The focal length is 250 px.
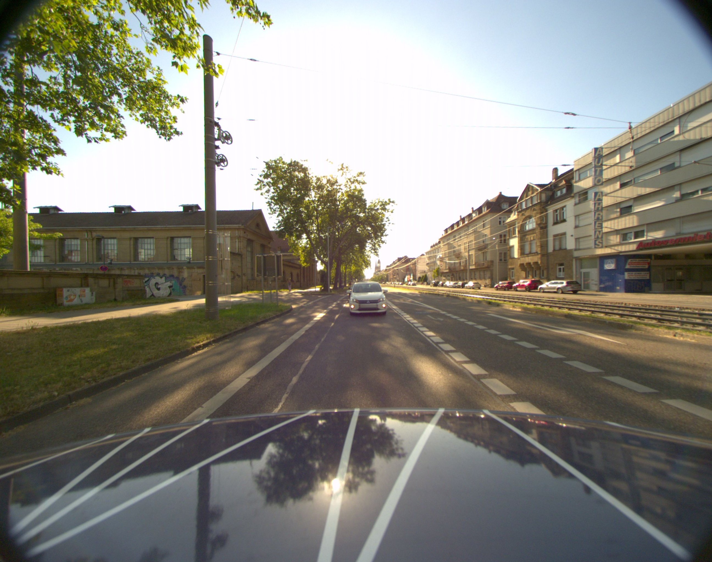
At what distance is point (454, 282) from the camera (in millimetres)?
59384

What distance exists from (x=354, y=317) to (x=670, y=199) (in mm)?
30124

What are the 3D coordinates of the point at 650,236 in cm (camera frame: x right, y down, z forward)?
(2688, -429, 2289)

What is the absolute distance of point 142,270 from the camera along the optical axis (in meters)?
25.7

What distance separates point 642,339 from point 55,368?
1241 cm

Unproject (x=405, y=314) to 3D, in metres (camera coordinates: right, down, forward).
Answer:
(2.30, 1.45, 11.84)

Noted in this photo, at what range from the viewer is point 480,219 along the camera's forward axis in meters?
55.4

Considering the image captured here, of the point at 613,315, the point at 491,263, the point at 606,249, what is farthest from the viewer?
the point at 491,263

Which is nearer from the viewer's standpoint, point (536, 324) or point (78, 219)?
point (536, 324)

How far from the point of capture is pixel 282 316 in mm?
11782

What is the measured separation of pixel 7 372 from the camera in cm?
428

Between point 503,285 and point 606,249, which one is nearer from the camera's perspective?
point 606,249

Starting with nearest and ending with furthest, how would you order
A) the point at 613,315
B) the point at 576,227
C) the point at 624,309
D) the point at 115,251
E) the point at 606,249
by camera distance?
the point at 613,315 → the point at 624,309 → the point at 606,249 → the point at 576,227 → the point at 115,251

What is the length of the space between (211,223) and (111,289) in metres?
10.3

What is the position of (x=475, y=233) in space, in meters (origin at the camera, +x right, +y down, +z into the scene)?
(26.52, -11.34, 56.18)

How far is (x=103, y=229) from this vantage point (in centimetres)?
2950

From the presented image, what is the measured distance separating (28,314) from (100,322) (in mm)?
4002

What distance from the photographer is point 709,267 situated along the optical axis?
25.0 metres

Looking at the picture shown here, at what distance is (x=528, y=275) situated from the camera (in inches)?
1570

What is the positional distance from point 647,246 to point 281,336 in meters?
32.8

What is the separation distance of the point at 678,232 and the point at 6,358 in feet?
124

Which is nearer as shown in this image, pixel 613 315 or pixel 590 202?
pixel 613 315

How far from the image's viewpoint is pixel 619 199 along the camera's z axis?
25432 millimetres
